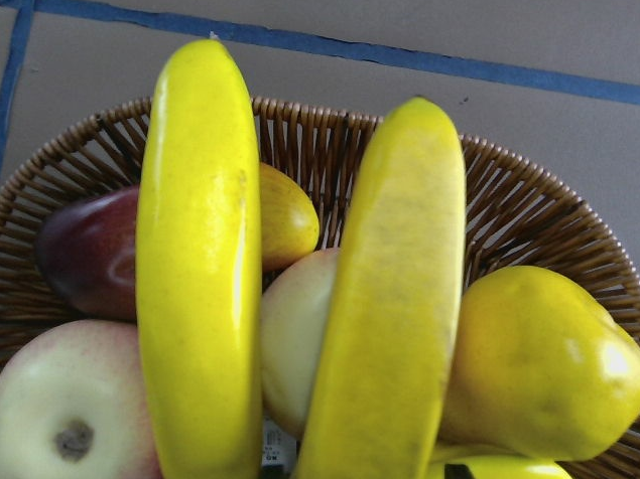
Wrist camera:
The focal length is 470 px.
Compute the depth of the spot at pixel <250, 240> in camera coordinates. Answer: around 15.5 centimeters
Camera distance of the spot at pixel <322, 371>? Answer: around 12.3 centimeters
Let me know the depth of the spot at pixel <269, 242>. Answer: around 19.1 centimeters
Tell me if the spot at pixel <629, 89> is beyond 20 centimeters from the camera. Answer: yes
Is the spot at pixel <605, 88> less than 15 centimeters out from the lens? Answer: no
